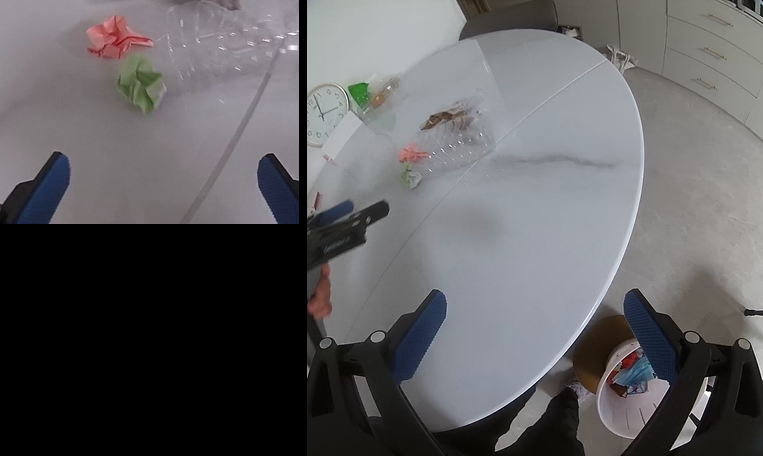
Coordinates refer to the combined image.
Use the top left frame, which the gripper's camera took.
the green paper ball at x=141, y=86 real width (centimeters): 4.1
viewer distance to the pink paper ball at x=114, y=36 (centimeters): 22.4
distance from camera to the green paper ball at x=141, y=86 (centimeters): 19.5
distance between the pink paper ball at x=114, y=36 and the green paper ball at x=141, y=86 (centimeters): 6.0
